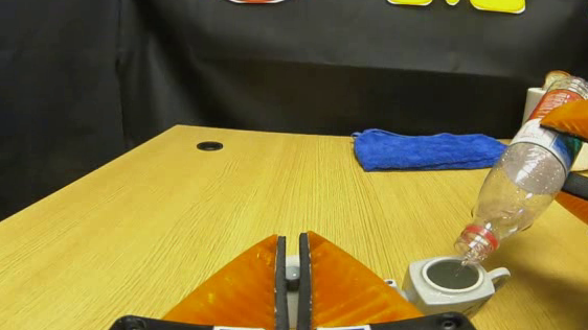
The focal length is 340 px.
Depth-wise, of the white teapot at <451, 282> and the wooden table at <174, 209>, the nearer is the white teapot.
Measured from the camera, pixel <530, 38> is 57.7 cm away.
Measured from the camera, the closer of pixel <228, 308> and the blue towel at <430, 149> is pixel <228, 308>.
